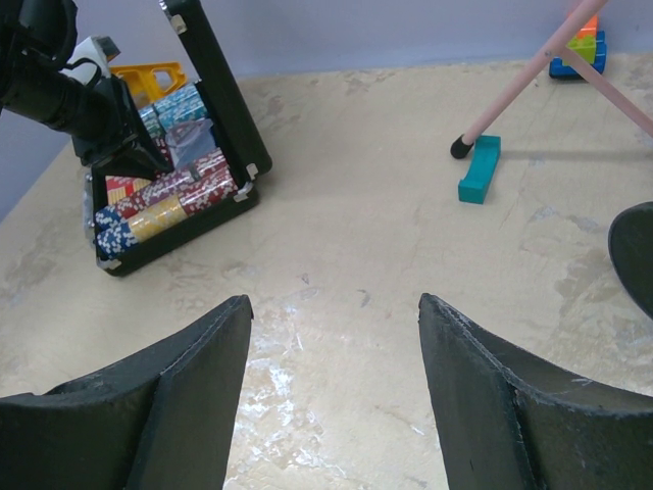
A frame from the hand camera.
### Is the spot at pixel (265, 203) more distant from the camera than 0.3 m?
yes

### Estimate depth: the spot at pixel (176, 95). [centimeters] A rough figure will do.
approximately 69 cm

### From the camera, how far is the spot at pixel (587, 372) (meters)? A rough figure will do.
approximately 0.33 m

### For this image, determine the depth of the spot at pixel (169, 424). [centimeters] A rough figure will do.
approximately 8 cm

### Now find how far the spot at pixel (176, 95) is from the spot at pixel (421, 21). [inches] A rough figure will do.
approximately 15 in

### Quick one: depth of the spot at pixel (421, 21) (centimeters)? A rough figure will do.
approximately 60 cm

